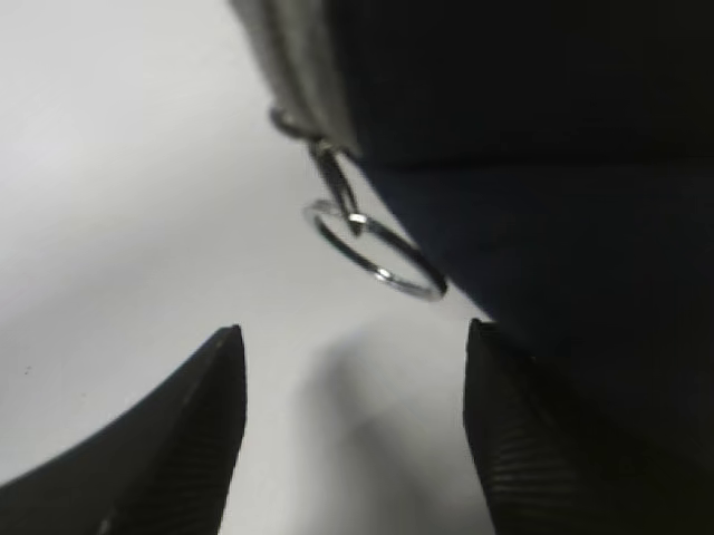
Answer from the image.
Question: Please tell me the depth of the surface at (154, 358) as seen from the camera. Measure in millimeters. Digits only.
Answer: 182

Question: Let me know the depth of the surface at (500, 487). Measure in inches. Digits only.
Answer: 3.8

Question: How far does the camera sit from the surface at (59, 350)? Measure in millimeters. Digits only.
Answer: 188

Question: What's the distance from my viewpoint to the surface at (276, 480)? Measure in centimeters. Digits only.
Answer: 15.9

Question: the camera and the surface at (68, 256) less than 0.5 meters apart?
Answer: Yes

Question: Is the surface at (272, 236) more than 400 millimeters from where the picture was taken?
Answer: No

